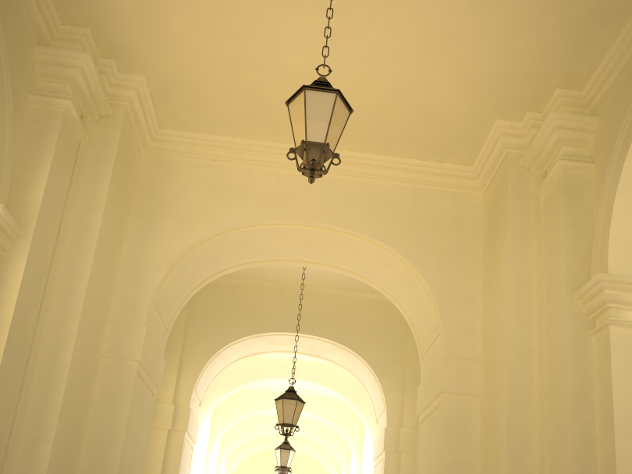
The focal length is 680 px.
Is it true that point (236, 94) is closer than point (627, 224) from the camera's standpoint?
No

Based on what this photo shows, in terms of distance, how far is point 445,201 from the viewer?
9064 mm

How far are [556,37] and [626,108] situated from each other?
988mm

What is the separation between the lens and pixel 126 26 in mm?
7488

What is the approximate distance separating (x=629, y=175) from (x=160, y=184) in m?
5.50

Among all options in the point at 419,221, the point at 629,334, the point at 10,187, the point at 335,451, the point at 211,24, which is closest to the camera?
the point at 629,334

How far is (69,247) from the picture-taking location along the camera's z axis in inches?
291

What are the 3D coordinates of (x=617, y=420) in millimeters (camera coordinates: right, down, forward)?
(2632, 1588, 5732)

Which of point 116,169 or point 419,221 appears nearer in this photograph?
point 116,169

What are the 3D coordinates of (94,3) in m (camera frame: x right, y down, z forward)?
(-2.19, -2.29, 7.26)

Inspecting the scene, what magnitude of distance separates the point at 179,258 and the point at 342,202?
218 cm

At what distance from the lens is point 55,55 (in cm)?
728

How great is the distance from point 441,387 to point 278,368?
10.4 m

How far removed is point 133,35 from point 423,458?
6009mm

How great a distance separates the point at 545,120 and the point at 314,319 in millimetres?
6684

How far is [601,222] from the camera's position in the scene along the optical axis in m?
6.66

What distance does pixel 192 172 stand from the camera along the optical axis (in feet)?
29.6

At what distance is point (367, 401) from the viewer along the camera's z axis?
17.6 metres

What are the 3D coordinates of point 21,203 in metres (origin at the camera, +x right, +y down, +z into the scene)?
(-2.81, -0.31, 6.72)

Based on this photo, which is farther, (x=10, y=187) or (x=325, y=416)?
(x=325, y=416)

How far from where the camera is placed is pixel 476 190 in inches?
359

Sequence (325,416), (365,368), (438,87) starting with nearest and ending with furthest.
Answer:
1. (438,87)
2. (365,368)
3. (325,416)

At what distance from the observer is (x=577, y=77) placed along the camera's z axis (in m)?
7.45
